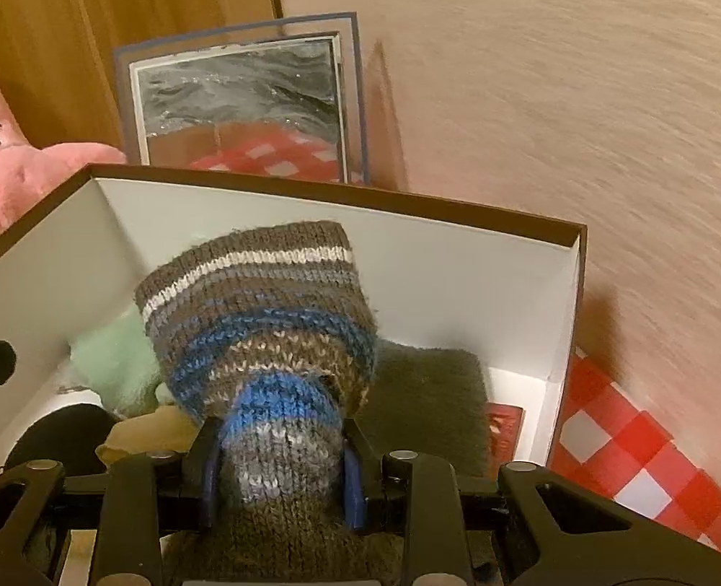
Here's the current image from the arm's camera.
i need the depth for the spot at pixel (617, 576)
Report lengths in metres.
0.058m.
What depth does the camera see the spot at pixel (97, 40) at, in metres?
0.456m.
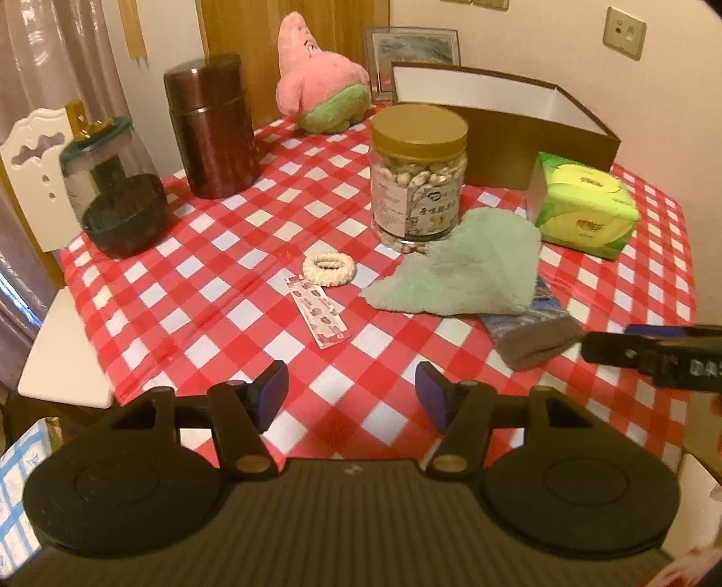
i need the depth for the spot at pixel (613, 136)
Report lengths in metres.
0.354m.
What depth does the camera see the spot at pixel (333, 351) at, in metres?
0.289m.
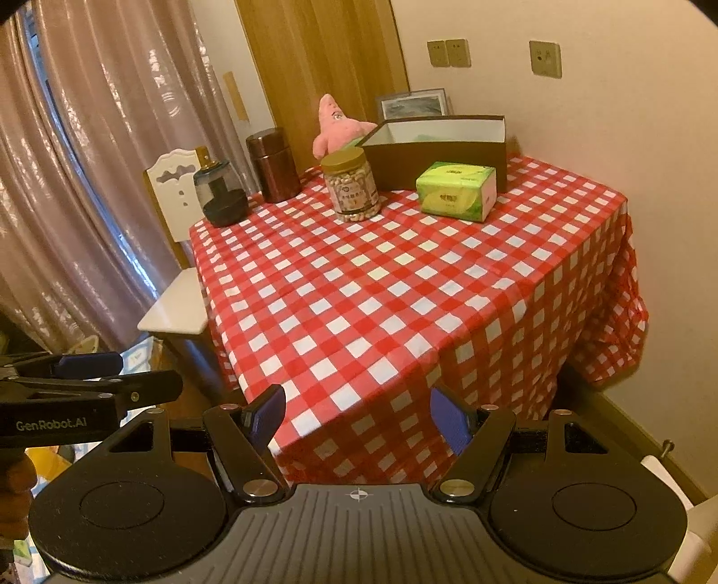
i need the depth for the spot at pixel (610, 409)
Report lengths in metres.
0.887m.
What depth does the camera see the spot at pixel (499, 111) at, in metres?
0.761m.
